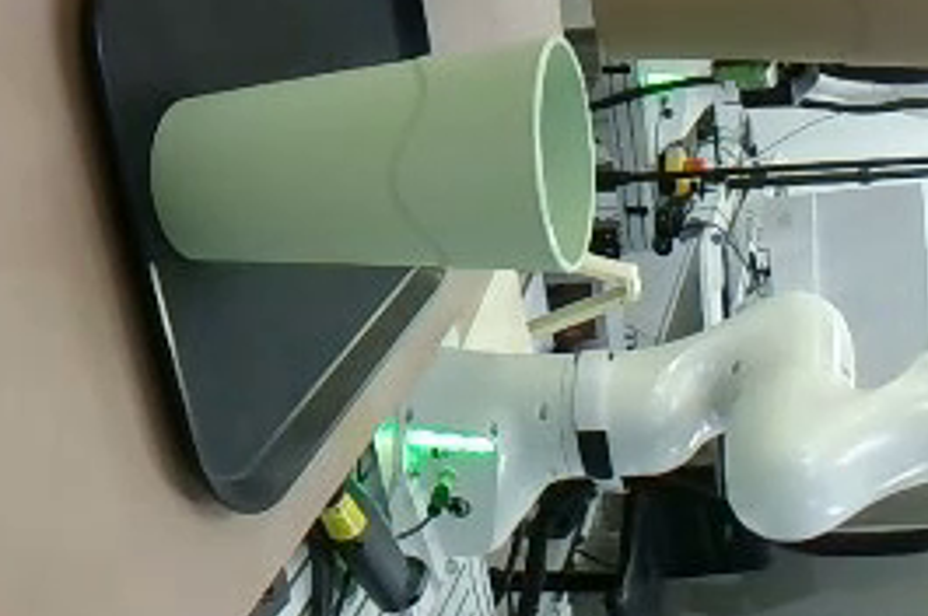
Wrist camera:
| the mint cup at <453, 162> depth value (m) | 0.417 |
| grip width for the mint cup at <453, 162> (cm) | 7.0 |
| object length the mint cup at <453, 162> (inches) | 6.6 |
